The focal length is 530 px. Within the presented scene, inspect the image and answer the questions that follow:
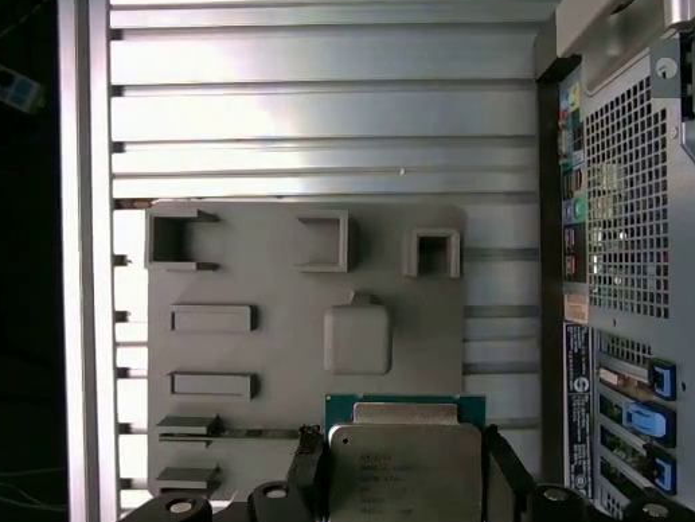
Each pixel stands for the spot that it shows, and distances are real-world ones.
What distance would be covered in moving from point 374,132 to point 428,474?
0.894ft

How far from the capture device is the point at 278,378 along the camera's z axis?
36.9 cm

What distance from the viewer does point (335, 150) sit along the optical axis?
37.4 cm

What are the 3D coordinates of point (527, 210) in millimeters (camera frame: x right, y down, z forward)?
(125, -35, 366)

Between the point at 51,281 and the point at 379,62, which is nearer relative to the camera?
the point at 379,62

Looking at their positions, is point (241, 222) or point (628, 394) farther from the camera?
point (241, 222)

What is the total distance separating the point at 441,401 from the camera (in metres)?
0.154

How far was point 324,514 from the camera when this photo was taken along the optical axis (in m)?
0.146

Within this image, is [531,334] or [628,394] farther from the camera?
[531,334]

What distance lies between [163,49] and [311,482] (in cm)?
35.1

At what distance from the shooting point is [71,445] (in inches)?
15.03

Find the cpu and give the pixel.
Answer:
(403, 494)

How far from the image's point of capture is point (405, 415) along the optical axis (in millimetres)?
150

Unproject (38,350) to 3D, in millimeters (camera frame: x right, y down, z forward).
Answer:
(-701, 203, 1226)

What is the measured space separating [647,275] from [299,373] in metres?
0.226

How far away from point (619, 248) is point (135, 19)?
35.3 centimetres

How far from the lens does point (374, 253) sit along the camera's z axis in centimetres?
36.7

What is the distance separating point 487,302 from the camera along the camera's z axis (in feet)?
1.205

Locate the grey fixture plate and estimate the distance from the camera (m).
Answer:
(254, 345), 0.369 m
